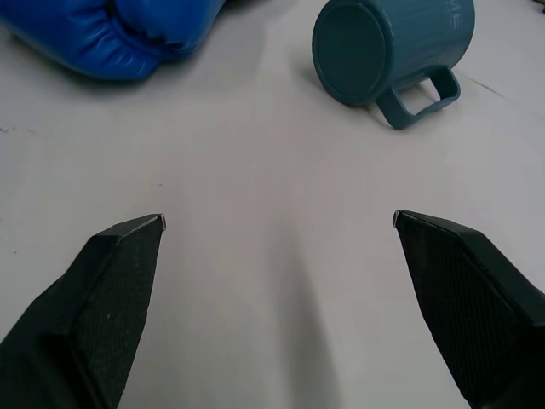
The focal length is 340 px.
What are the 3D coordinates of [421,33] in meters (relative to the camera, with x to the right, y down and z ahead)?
(0.099, -0.108, 0.215)

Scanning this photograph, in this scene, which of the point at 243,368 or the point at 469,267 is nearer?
the point at 469,267

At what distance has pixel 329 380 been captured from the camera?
13.2 centimetres

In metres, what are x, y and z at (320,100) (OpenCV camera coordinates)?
(0.041, -0.079, 0.259)

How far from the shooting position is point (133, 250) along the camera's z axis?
0.079m

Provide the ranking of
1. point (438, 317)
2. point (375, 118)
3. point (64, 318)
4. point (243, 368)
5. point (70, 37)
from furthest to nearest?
point (375, 118) → point (70, 37) → point (243, 368) → point (438, 317) → point (64, 318)

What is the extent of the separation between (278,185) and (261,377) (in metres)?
0.103

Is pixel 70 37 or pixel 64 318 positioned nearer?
pixel 64 318

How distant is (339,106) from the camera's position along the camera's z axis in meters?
0.257

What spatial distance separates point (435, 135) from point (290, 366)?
20.2cm

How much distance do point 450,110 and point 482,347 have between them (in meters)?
0.262

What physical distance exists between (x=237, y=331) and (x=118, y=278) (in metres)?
0.082

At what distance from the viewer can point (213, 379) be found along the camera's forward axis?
0.126m

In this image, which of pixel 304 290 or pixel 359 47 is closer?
pixel 304 290

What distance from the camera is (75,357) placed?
56 mm

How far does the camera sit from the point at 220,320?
0.463ft

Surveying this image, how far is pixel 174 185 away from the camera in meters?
0.184

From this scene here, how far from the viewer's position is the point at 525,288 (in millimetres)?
60

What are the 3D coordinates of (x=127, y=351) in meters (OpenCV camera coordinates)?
(-0.031, 0.033, 0.073)

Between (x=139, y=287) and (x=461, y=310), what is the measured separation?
2.85 inches

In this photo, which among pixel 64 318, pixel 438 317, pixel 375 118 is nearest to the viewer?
pixel 64 318

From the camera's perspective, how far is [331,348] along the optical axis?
0.140m
